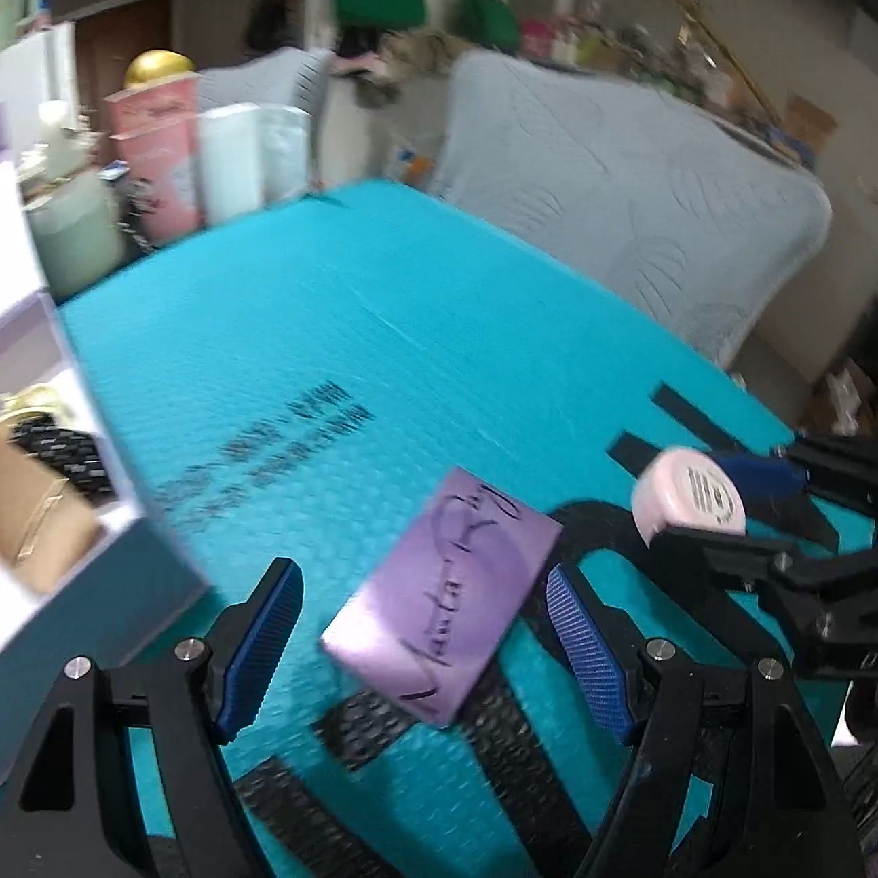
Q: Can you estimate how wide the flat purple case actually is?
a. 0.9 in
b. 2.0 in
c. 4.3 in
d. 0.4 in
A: b
